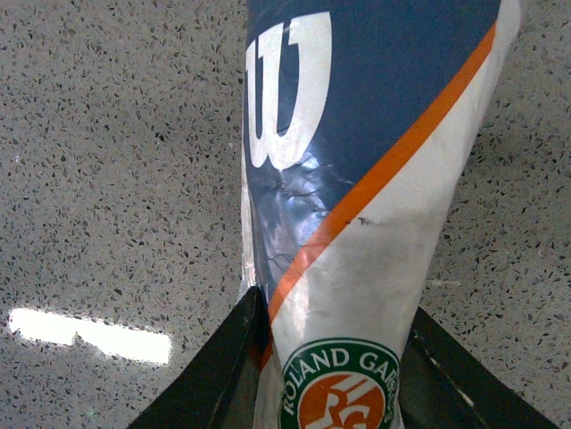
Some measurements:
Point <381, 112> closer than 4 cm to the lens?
No

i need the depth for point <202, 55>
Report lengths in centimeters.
Its depth is about 14.5 cm.

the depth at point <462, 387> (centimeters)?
It's about 6.2 cm away.

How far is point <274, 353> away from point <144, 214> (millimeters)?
~104 mm

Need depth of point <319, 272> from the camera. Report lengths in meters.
Looks like 0.066 m.

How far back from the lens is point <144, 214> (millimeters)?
156 mm.

